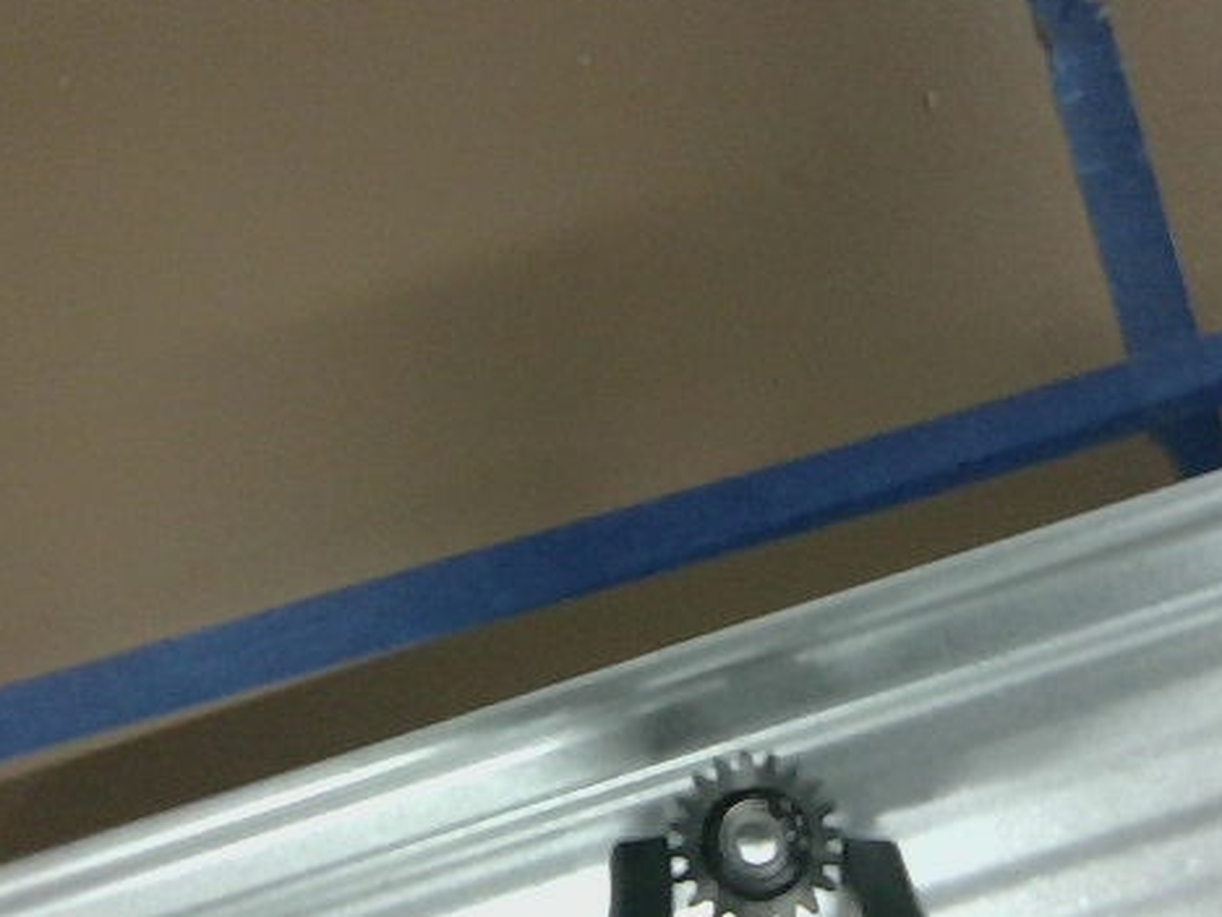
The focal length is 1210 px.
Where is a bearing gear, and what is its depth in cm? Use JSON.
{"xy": [755, 847], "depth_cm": 15.8}
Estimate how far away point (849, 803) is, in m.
0.166
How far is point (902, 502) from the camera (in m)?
0.168
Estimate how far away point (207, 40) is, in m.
0.169
